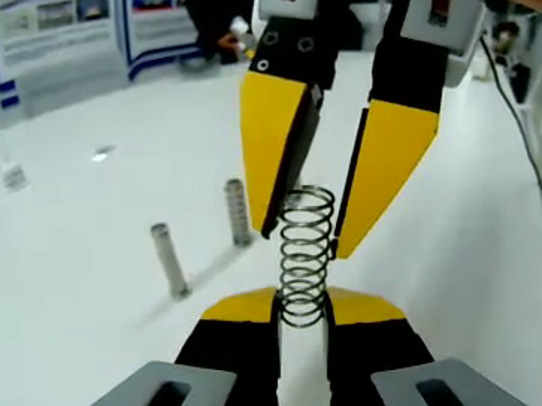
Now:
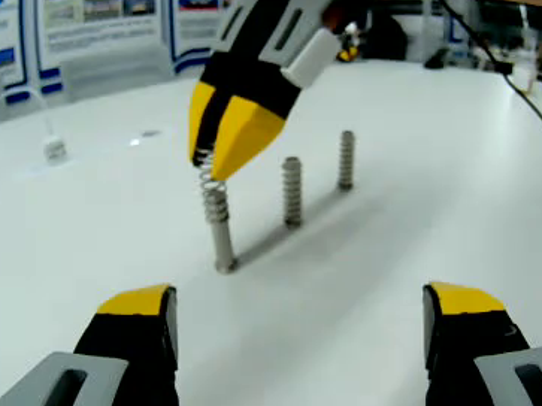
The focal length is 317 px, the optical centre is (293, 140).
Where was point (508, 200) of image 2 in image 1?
[462, 201]
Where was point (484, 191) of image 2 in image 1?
[437, 193]
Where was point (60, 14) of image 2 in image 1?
[15, 24]
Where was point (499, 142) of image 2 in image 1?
[454, 136]
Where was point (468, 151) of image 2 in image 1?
hidden
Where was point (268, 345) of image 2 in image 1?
hidden
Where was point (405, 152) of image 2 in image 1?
hidden
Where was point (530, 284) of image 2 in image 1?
[483, 292]
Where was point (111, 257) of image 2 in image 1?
[73, 288]
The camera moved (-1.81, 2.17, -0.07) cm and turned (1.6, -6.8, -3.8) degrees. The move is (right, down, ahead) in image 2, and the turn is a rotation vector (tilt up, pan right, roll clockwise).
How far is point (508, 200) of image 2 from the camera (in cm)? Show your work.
Same point in image 1: (462, 201)
Lens distortion: too large to triangulate
Depth by eye ≈ 26.6 cm
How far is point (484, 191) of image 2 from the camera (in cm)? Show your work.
Same point in image 1: (437, 193)
Lens distortion: too large to triangulate
Depth by eye ≈ 29.0 cm
